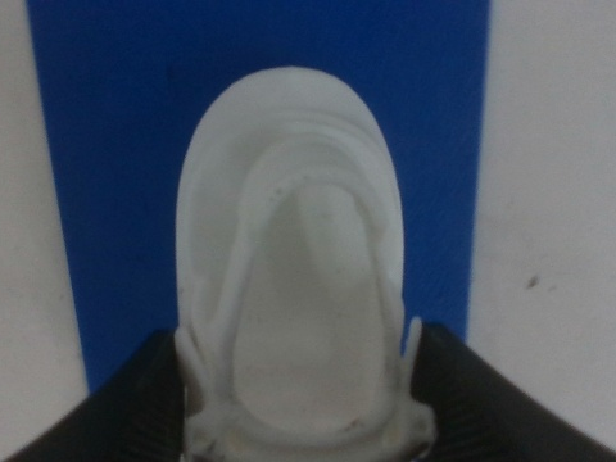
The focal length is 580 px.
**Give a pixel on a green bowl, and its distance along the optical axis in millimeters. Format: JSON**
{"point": null, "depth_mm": null}

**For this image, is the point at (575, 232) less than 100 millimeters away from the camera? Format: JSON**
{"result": false}

